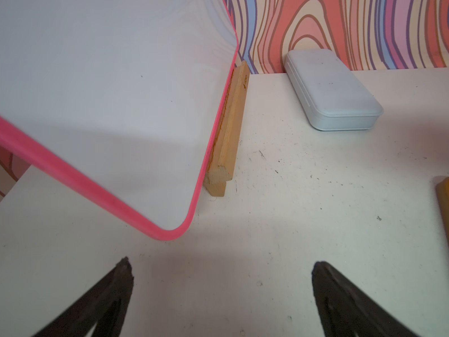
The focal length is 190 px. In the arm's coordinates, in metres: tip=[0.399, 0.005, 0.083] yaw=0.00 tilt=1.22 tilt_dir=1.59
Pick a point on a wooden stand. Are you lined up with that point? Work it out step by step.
Wooden stand: at (219, 171)
Where the gripper would land if lowered straight down: (226, 301)
Error right in the picture ≈ -0.003 m
Error up in the picture ≈ 0.078 m
Picture right, in the arm's axes = (cos(yaw), sin(yaw)) = (cos(0.00), sin(0.00)) = (1.000, 0.000)
Picture up, in the arm's axes = (-sin(yaw), cos(yaw)) = (0.000, 1.000)
Move = error right × picture right + error up × picture up = -0.003 × (1.000, 0.000) + 0.078 × (0.000, 1.000) = (-0.003, 0.078) m
Goal = tip + move = (0.399, 0.005) + (-0.003, 0.078) = (0.396, 0.083) m
Length of the move = √((-0.003)² + 0.078²) = 0.078 m
Lined up (within 0.02 m)? 0.078 ≥ 0.02, so no
